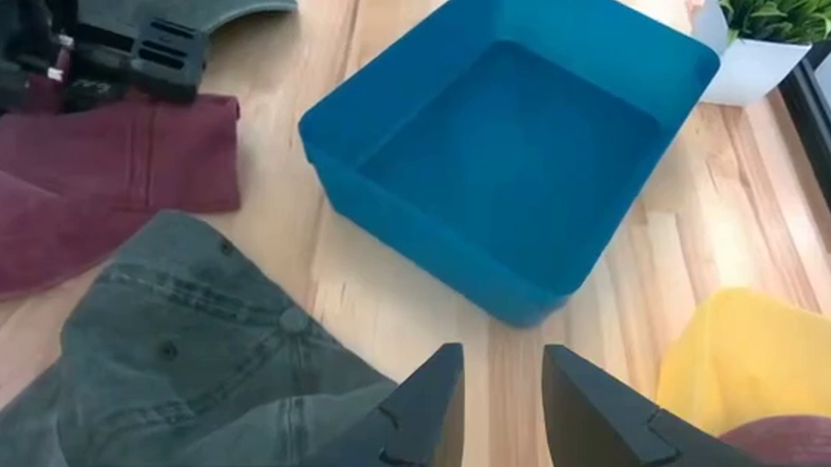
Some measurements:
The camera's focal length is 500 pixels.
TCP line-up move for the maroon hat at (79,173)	Left by 227 millimetres / up by 13 millimetres.
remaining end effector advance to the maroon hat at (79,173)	188 millimetres.
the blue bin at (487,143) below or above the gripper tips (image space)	Above.
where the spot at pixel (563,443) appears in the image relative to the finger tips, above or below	Below.
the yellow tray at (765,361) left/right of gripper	Right.
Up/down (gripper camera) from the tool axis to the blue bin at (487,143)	Up.
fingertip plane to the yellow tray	163 millimetres.
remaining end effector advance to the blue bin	300 millimetres.
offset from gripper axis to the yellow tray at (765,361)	Right by 169 millimetres / down by 92 millimetres.
